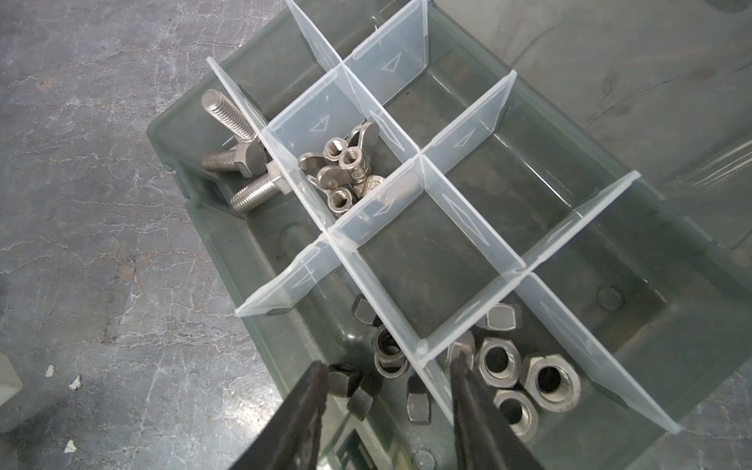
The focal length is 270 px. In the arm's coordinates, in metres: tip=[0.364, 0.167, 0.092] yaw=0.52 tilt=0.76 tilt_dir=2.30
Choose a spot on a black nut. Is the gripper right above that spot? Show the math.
Black nut: pixel (361, 400)
Going straight down, the gripper lands at: (404, 351)
Gap right in the picture ≈ -0.023 m
Gap up in the picture ≈ -0.022 m
Picture right, in the arm's axes = (cos(yaw), sin(yaw)) = (cos(0.52), sin(0.52)) = (0.868, 0.497)
Picture up, in the arm's axes = (-sin(yaw), cos(yaw)) = (-0.497, 0.868)
Move = gap right × picture right + gap up × picture up = -0.023 × (0.868, 0.497) + (-0.022) × (-0.497, 0.868) = (-0.009, -0.031) m
New position = tip + move = (0.364, 0.167) + (-0.009, -0.031) = (0.355, 0.136) m
Length of the move = √((-0.009)² + (-0.031)²) = 0.032 m
Lined up (within 0.02 m)? 0.032 ≥ 0.02, so no
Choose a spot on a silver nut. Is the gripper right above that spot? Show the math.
Silver nut: pixel (549, 377)
Going straight down, the gripper lands at: (404, 351)
Gap right in the picture ≈ 0.077 m
Gap up in the picture ≈ -0.010 m
Picture right, in the arm's axes = (cos(yaw), sin(yaw)) = (cos(0.52), sin(0.52)) = (0.868, 0.497)
Picture up, in the arm's axes = (-sin(yaw), cos(yaw)) = (-0.497, 0.868)
Move = gap right × picture right + gap up × picture up = 0.077 × (0.868, 0.497) + (-0.010) × (-0.497, 0.868) = (0.072, 0.030) m
New position = tip + move = (0.364, 0.167) + (0.072, 0.030) = (0.436, 0.197) m
Length of the move = √(0.072² + 0.030²) = 0.078 m
Lined up (within 0.02 m)? 0.078 ≥ 0.02, so no
